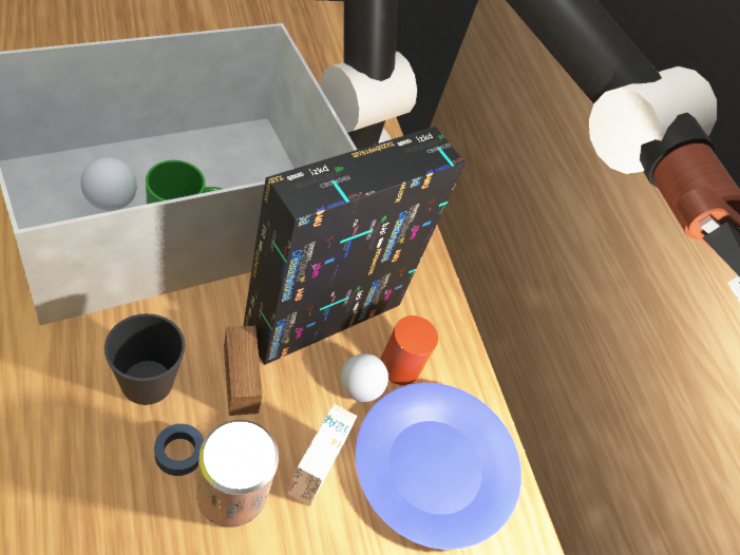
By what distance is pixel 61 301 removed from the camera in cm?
82.4

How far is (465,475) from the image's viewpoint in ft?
2.771

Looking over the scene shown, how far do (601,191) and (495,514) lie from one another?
1.767 feet

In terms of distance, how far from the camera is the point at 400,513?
2.606 ft

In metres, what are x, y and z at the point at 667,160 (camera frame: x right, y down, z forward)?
(0.293, -0.115, 0.712)

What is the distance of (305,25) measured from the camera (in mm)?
1261

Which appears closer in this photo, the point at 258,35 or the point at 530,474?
the point at 530,474

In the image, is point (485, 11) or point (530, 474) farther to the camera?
point (485, 11)

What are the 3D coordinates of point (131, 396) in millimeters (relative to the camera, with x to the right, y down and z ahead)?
(-257, 128, 795)

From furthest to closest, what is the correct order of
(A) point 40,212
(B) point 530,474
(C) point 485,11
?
(C) point 485,11 > (A) point 40,212 > (B) point 530,474

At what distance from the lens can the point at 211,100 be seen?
3.381 feet

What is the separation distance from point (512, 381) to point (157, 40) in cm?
89.5

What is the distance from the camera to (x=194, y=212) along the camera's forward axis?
0.799 meters

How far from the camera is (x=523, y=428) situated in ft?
4.598

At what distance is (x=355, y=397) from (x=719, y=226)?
0.427m

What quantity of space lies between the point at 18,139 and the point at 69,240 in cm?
27.8

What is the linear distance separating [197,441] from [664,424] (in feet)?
2.116

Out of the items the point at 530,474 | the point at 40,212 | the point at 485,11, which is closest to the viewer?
the point at 530,474

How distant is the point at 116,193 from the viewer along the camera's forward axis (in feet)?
2.979

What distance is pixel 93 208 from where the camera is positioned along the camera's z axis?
0.947m

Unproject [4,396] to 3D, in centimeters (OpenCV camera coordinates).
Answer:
(-38.8, 12.6, 78.8)

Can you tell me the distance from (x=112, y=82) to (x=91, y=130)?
8.2 centimetres
